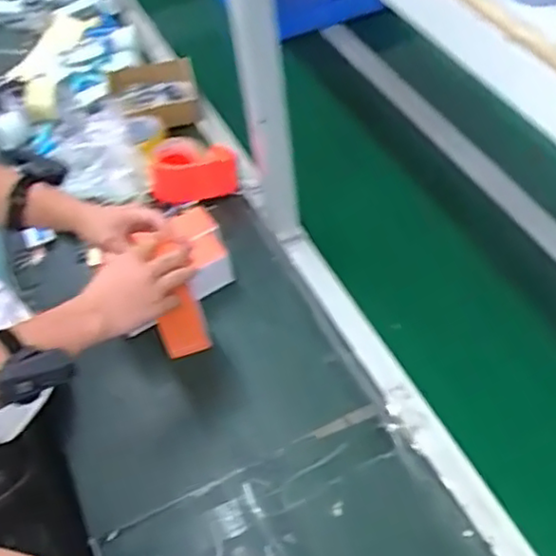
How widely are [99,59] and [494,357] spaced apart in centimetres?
101.5

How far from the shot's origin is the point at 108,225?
2.811ft

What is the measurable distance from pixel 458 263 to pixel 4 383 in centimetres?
68.5

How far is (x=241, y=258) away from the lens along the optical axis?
1068 millimetres

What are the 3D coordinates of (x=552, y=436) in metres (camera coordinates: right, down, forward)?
(0.393, 0.228, 0.929)

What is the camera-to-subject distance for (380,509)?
78.0 cm

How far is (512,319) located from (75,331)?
0.629 meters

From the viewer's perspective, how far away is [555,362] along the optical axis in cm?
94.6

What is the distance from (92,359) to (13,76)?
77.3cm

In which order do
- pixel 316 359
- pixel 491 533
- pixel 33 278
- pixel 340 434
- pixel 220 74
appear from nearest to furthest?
pixel 491 533 → pixel 340 434 → pixel 316 359 → pixel 33 278 → pixel 220 74

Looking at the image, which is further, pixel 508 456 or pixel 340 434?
pixel 508 456

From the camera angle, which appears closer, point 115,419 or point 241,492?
point 241,492

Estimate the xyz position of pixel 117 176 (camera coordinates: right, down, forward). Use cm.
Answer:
(-27.2, -17.0, 113.4)

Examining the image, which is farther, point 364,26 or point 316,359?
point 364,26

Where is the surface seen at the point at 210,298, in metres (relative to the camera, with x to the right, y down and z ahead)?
(-0.104, 0.032, 1.024)

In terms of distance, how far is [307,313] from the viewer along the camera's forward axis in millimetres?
985

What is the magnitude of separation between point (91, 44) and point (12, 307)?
80.6 centimetres

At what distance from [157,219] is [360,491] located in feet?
1.393

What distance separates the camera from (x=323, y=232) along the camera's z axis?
1085 millimetres

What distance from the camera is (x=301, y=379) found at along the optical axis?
0.925 m

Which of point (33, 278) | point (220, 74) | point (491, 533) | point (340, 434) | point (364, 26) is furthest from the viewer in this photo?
point (220, 74)

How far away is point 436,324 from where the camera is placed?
1042 millimetres

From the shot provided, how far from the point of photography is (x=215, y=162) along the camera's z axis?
3.708 ft
